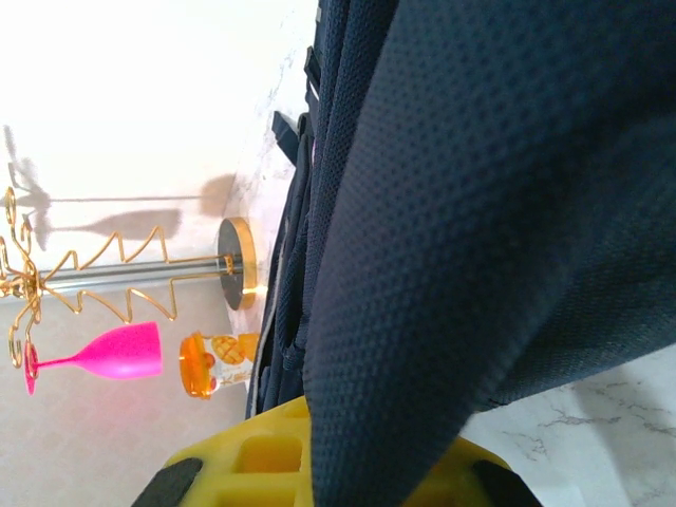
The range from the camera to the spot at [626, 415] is 19.3 cm.
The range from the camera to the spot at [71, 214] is 64.0 cm.
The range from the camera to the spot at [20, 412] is 65.2 cm.
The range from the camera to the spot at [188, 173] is 65.1 cm.
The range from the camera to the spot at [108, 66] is 45.2 cm.
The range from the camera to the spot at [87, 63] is 44.2 cm.
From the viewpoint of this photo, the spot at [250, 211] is 63.6 cm away.
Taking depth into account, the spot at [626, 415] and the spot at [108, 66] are 54.6 cm apart.
